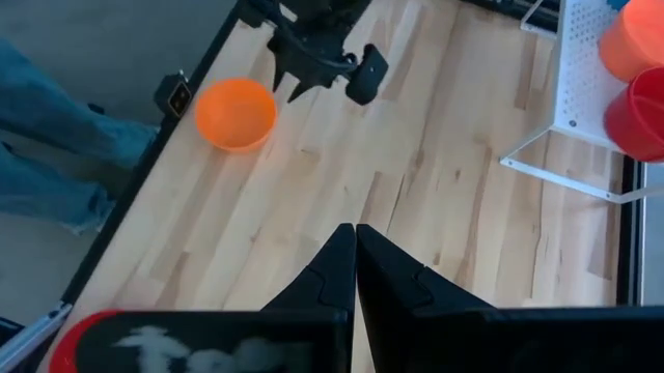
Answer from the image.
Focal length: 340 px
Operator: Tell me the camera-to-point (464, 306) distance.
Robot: about 0.060 m
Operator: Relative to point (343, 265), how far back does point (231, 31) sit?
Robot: about 0.517 m
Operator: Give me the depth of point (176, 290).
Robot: about 0.453 m
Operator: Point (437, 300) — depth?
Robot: about 0.062 m
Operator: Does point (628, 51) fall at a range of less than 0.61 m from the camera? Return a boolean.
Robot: true
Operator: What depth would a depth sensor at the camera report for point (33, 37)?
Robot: about 1.486 m
